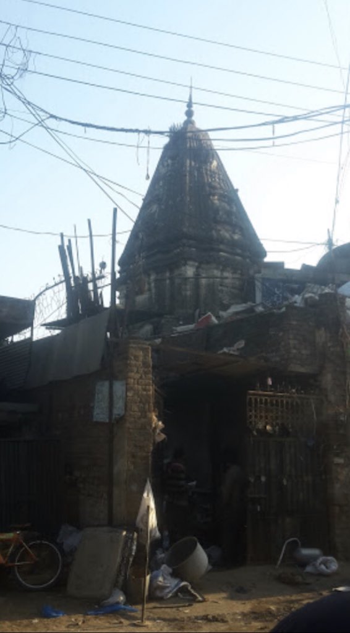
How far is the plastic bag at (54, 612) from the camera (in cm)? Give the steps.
Endpoints: (41, 610), (63, 615)
True size ≈ 25.2 cm
Size in pixels = √((63 − 41)² + (615 − 610)²) = 23 px
Focal length ≈ 680 px
Distance = focal length × true size / size in pixels = 680 × 25.2 / 23 = 745.0 cm
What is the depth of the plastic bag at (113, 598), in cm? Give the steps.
Endpoints: (102, 602), (125, 602)
True size ≈ 28.0 cm
Size in pixels = 125 − 102 = 23 px
Distance = focal length × true size / size in pixels = 680 × 28.0 / 23 = 827.8 cm
